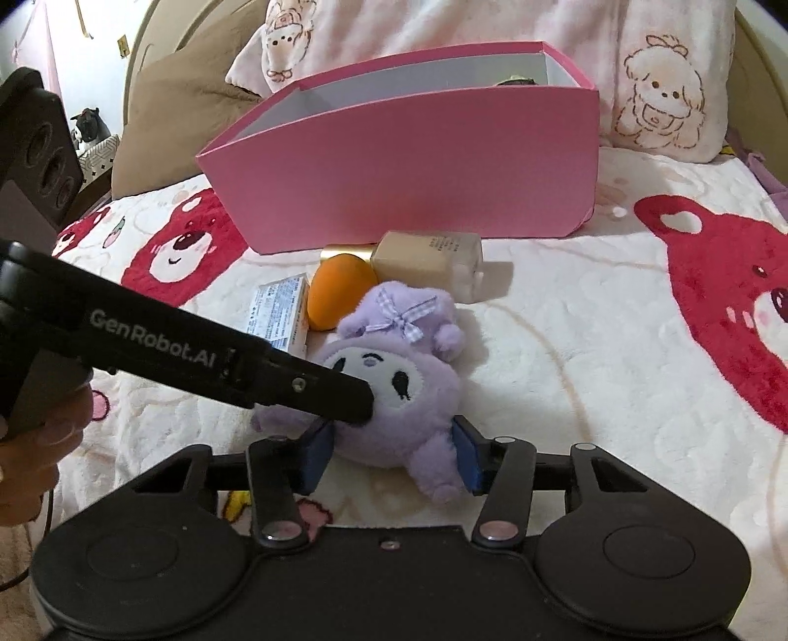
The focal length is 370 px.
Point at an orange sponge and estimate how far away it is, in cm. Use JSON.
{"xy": [343, 279], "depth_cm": 21.3}
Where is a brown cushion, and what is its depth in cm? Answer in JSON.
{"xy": [181, 105], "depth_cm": 48.7}
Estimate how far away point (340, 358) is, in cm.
15.2
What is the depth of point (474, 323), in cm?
20.2
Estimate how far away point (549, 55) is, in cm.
24.4
